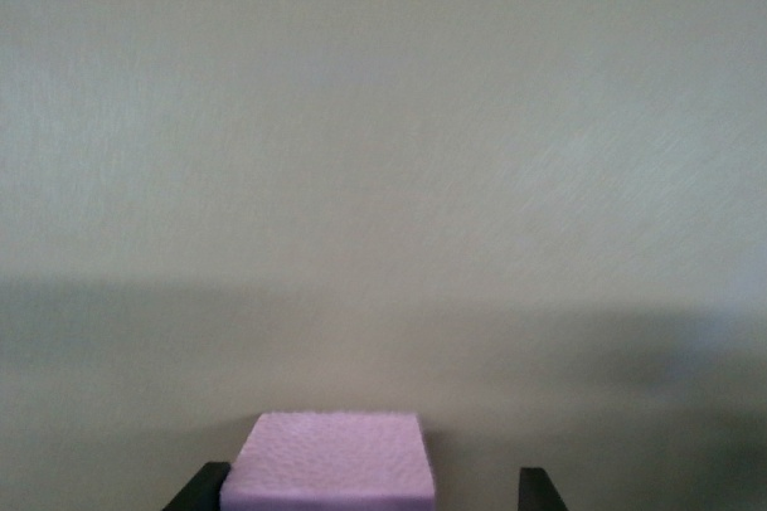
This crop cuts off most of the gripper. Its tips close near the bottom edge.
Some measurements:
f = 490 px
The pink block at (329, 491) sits 3.6 cm from the gripper's fingertips.
